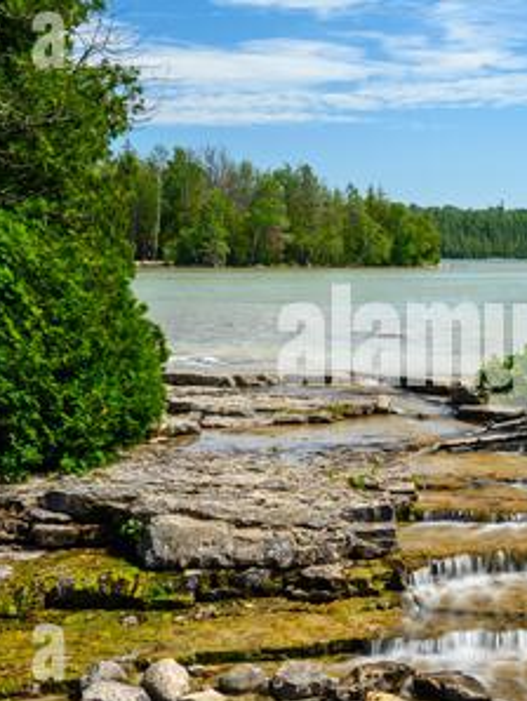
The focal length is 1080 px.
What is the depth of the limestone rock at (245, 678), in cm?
826.6
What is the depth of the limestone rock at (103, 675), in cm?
828.1
